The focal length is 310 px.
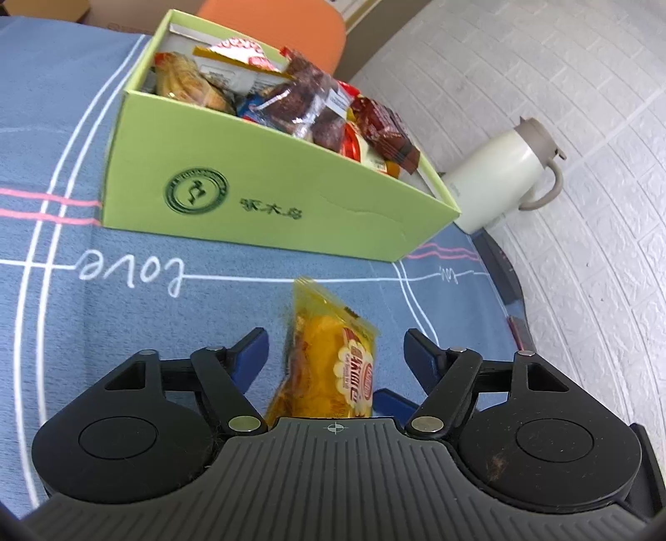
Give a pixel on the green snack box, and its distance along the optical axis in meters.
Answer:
[271,195], 0.178 meters

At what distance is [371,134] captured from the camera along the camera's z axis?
0.816 feet

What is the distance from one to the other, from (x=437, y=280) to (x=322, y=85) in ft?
0.89

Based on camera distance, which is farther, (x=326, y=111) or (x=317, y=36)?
(x=317, y=36)

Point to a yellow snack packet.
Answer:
(328, 366)

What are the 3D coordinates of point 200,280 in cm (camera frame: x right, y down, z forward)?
(-8.3, 1.1, 17.4)

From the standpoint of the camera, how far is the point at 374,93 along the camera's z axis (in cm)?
93.9

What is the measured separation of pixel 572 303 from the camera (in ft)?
1.58

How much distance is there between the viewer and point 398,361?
251 mm

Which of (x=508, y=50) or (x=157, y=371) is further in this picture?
(x=508, y=50)

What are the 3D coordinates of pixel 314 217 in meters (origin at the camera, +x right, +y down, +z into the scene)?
(-0.017, -0.031, 0.212)

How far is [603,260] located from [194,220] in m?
0.65

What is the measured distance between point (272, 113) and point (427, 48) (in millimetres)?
895

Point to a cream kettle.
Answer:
[499, 183]

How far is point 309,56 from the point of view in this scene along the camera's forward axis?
1.897ft

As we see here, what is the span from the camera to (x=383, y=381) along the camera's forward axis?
0.23 metres

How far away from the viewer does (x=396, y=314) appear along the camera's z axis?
0.28 meters

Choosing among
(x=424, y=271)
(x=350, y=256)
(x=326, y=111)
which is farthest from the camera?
(x=424, y=271)

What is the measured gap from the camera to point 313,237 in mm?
233

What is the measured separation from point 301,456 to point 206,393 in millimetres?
32
